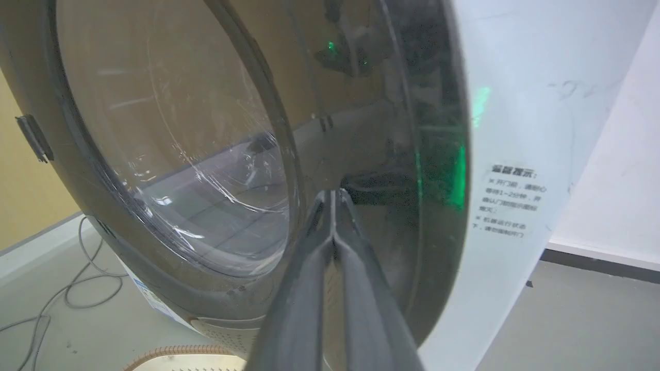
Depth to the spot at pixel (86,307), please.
roughly 24 inches
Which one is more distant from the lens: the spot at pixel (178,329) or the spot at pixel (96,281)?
the spot at pixel (96,281)
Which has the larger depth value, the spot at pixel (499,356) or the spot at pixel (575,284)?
the spot at pixel (575,284)
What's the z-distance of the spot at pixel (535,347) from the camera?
roughly 20 inches
